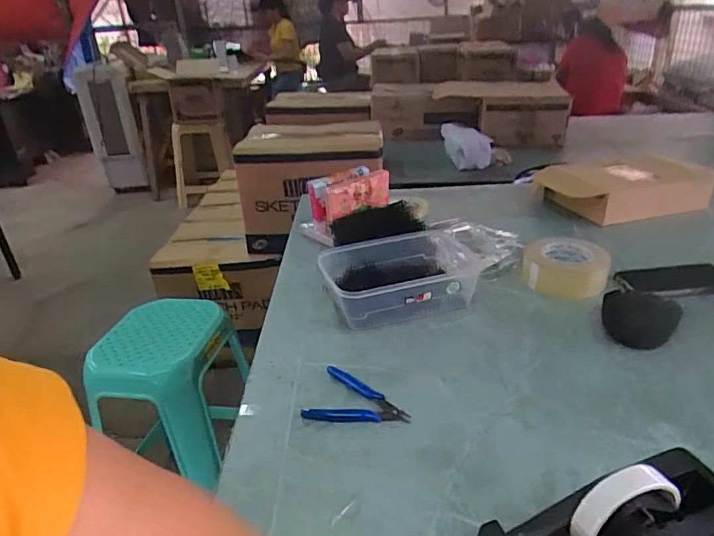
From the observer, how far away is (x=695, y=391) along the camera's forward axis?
619mm

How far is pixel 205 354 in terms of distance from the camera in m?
1.281

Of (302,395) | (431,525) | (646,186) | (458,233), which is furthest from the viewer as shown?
(646,186)

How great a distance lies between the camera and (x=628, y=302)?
77.4cm

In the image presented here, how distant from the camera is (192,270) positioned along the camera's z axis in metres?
1.933

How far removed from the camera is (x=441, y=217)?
1.211m

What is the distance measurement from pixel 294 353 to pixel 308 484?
0.230 m

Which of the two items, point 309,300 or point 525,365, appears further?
point 309,300

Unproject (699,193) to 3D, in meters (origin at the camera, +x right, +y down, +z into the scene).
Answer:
(0.769, -0.168, 1.154)

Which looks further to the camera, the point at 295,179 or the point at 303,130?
the point at 303,130

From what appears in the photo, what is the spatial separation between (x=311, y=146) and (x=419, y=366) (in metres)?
1.592

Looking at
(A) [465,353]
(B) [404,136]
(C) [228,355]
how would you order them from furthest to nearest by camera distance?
(B) [404,136]
(C) [228,355]
(A) [465,353]

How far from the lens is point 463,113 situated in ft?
7.713

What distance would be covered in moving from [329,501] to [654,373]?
1.444ft

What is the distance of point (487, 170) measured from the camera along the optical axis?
6.810ft

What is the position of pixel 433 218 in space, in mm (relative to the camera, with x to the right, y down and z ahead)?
(182, -117, 1216)

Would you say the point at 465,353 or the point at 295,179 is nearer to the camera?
the point at 465,353

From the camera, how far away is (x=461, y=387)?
2.159 feet

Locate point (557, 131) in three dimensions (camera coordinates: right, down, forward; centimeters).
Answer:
(88.0, -59.9, 225.8)

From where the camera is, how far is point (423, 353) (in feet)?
2.390

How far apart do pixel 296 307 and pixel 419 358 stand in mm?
234

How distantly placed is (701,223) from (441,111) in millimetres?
1332

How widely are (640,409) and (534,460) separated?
6.20 inches
